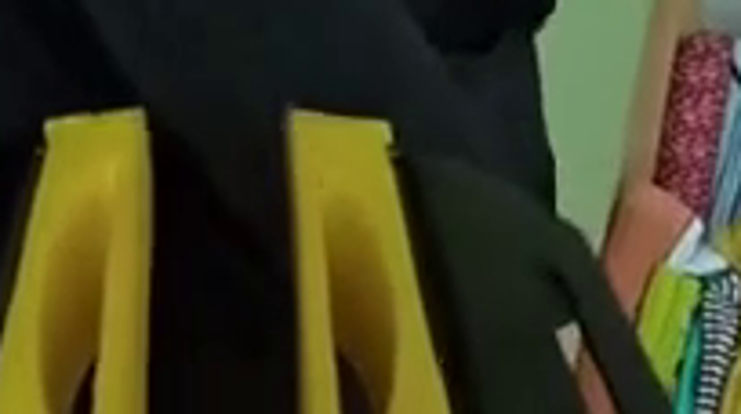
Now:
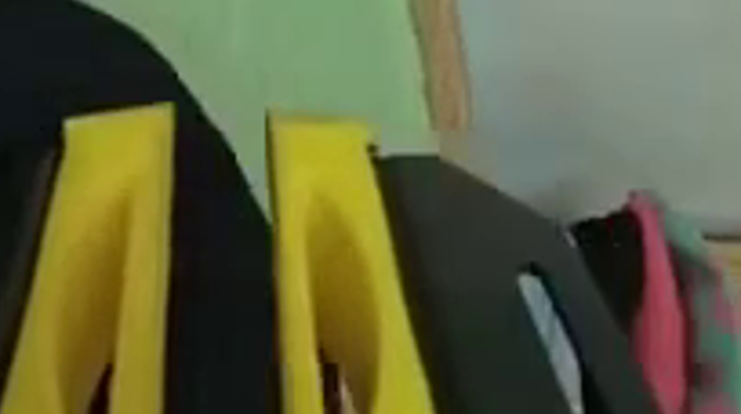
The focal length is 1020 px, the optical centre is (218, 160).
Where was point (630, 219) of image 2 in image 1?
out of view
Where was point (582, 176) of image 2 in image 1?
out of view
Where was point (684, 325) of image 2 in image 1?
out of view
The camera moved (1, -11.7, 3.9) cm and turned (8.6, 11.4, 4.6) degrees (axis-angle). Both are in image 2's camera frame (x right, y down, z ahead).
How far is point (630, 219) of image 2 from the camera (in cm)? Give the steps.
In image 1: out of view, so can't triangulate
Depth by eye ≈ 149.0 cm
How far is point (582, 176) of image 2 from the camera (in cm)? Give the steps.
In image 1: out of view, so can't triangulate
Depth by eye ≈ 178.0 cm
